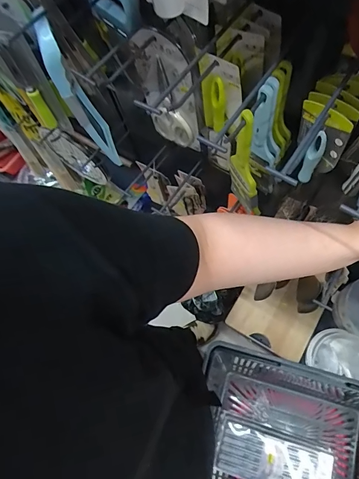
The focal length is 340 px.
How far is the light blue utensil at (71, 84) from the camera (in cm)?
62.6
